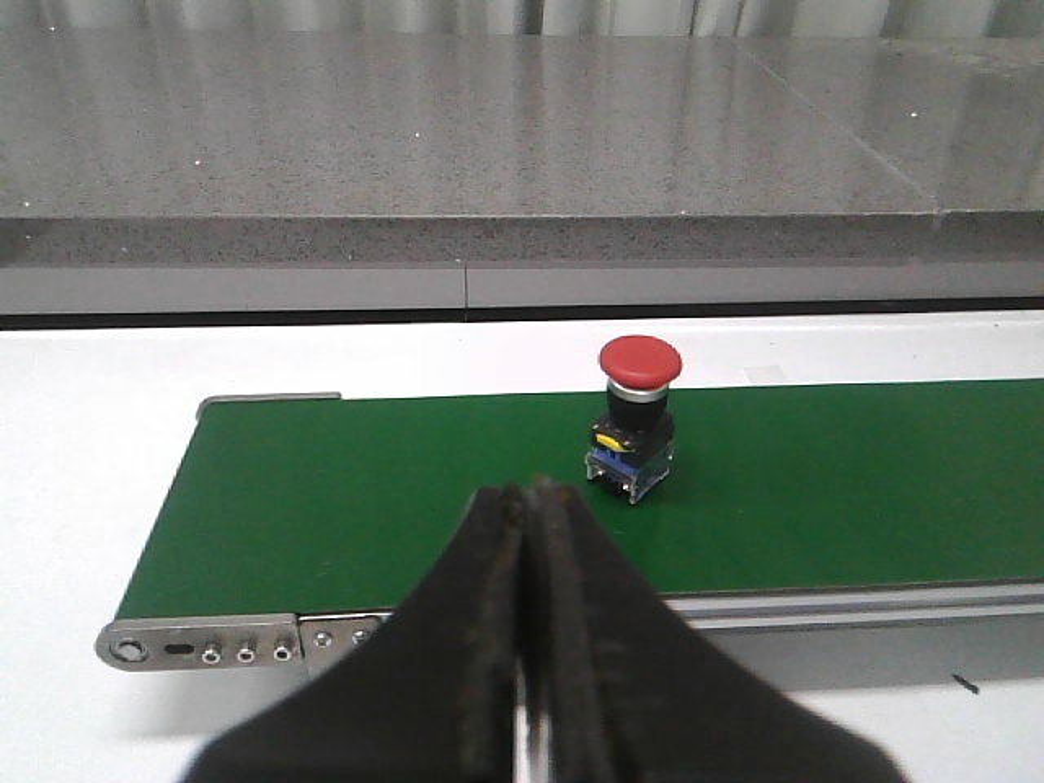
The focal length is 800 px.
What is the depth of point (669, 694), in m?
0.067
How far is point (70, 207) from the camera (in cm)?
60.3
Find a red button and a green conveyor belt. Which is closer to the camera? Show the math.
Red button: pixel (637, 359), depth ≈ 35.1 cm
Green conveyor belt: pixel (305, 504), depth ≈ 39.0 cm
Depths: 35.1 < 39.0
Answer: red button
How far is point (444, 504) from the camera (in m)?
0.392
